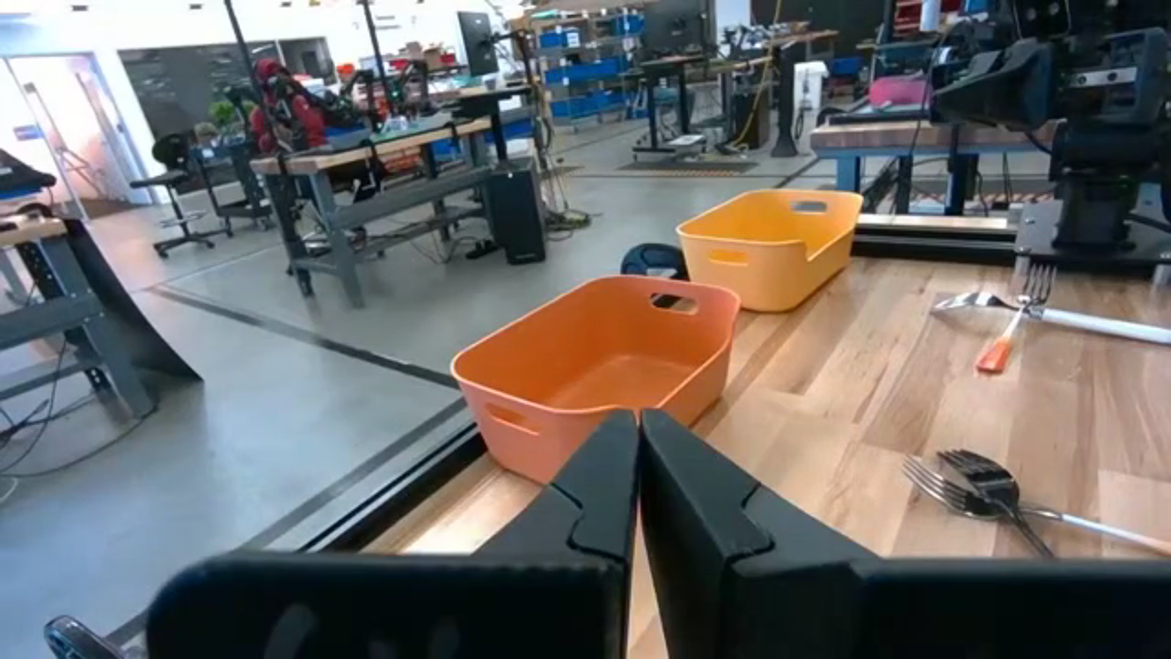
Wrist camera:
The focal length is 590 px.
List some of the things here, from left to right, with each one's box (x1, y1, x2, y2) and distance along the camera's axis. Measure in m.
- orange plastic basket: [452, 276, 739, 483], 0.481 m
- black monitor: [457, 11, 500, 77], 4.368 m
- black computer tower: [485, 157, 545, 265], 3.581 m
- blue storage bin: [551, 97, 595, 119], 5.697 m
- blue storage bin: [593, 90, 626, 112], 5.725 m
- orange plastic basket: [677, 190, 862, 311], 0.567 m
- black computer tower: [732, 86, 770, 150], 5.335 m
- silver fork: [904, 456, 1171, 556], 0.337 m
- orange handled fork: [975, 264, 1056, 375], 0.578 m

